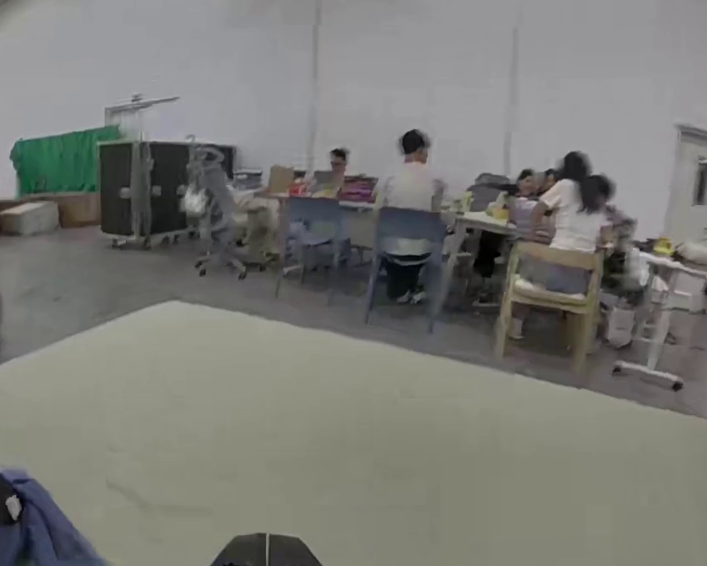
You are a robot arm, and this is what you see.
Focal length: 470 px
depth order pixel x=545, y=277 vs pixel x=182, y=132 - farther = Pixel x=182, y=132.
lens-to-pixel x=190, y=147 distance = 18.1 feet.
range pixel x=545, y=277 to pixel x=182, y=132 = 19.9 feet.
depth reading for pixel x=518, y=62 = 17.1 feet.
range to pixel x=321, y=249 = 13.7 feet.
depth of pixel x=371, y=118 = 19.5 feet.
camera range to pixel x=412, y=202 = 10.0 feet.
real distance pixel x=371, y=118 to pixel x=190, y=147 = 7.5 feet.
